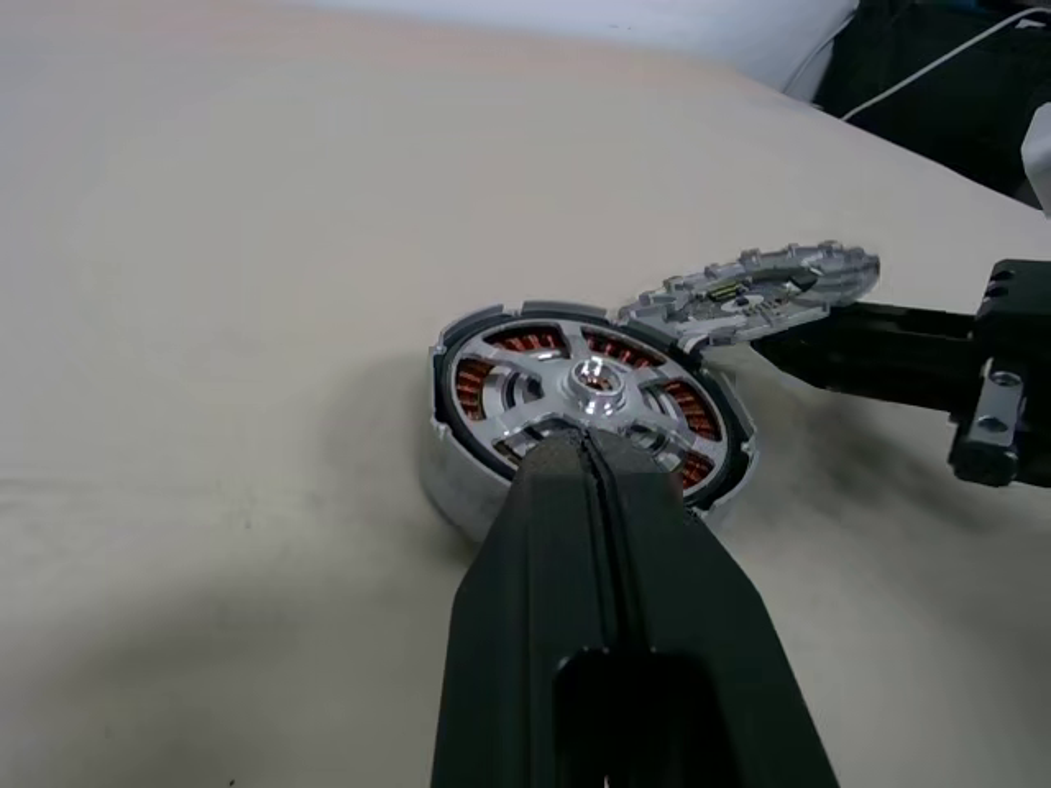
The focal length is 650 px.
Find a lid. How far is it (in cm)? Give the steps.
Location: (752, 296)
Edges: (653, 327), (874, 255)
Size in the image = sqrt((874 - 653)**2 + (327 - 255)**2) = 232 px
Actual size ~ 7.8 cm
Distance = focal length * actual size / size in the image = 650 * 7.8 / 232 = 21.9 cm
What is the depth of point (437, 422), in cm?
15.4
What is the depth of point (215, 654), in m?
0.130
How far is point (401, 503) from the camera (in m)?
0.172
